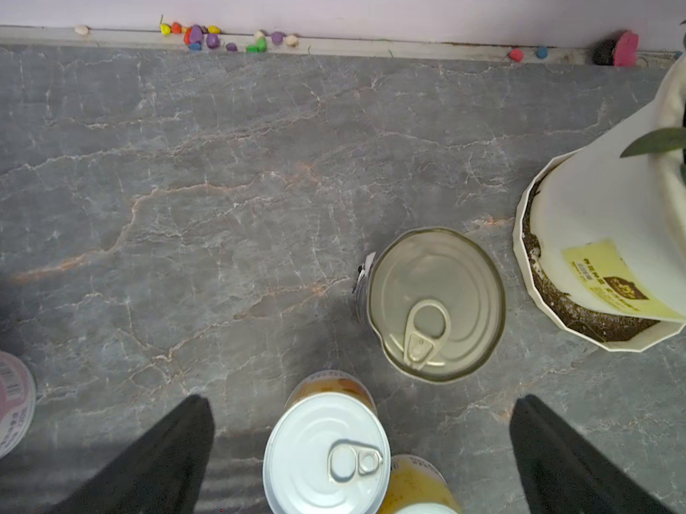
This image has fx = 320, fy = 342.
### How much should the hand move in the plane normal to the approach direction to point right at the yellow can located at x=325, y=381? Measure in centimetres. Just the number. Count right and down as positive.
(-2.3, 9.4)

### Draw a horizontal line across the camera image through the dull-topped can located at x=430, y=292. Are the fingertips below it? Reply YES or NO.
YES

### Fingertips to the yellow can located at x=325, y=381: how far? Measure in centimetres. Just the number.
13.3

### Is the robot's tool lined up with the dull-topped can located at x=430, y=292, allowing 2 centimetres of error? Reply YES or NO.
NO

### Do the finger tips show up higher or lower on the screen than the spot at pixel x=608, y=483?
higher

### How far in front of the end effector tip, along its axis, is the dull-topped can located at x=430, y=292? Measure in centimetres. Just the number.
7.3

